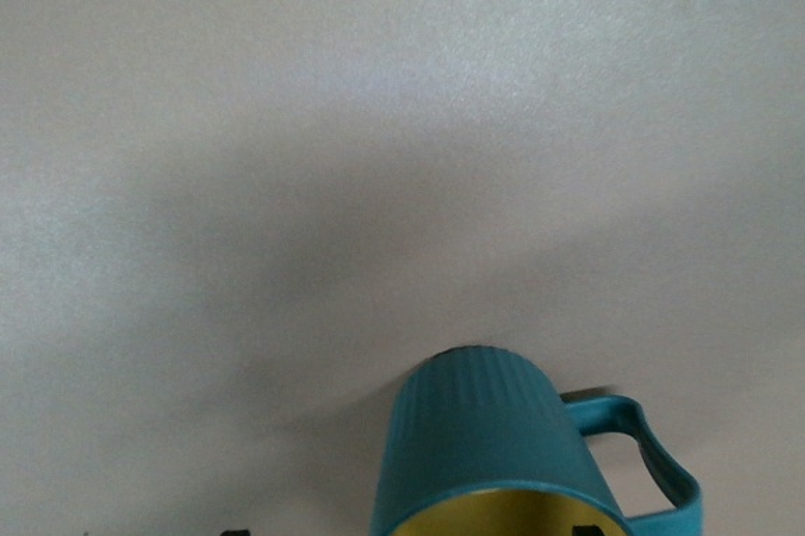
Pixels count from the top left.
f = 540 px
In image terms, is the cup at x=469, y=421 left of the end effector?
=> no
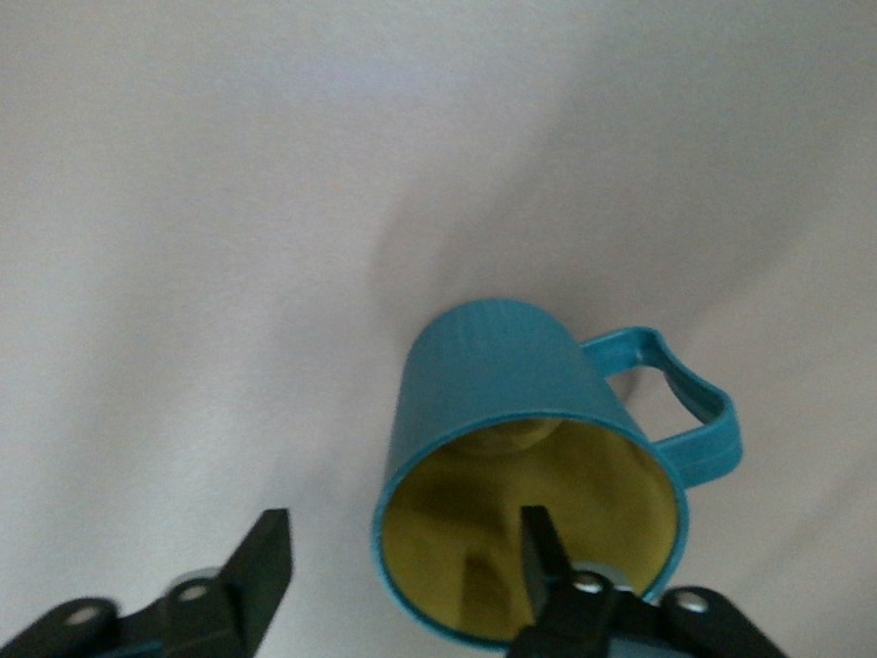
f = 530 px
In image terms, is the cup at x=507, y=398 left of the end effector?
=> no
